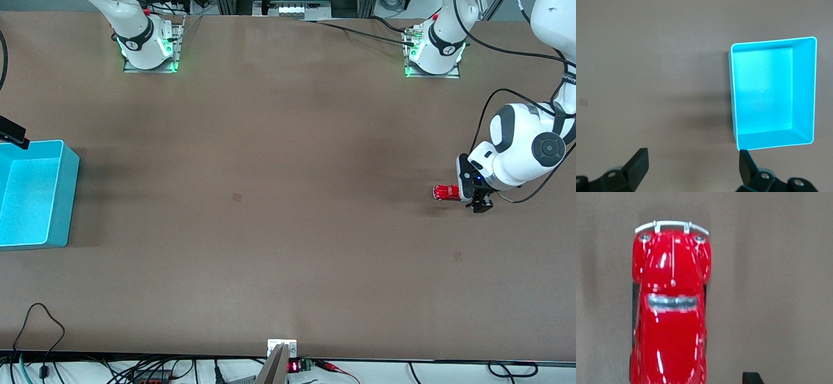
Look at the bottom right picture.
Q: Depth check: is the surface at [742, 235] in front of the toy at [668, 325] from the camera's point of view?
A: No
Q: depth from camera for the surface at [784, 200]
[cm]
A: Approx. 20.2 cm
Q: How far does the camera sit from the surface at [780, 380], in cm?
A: Approx. 22.4 cm
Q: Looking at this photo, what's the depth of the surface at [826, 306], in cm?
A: Approx. 22.0 cm
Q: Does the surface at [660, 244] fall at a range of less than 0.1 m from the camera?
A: No
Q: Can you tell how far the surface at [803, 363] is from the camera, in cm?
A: Approx. 22.5 cm
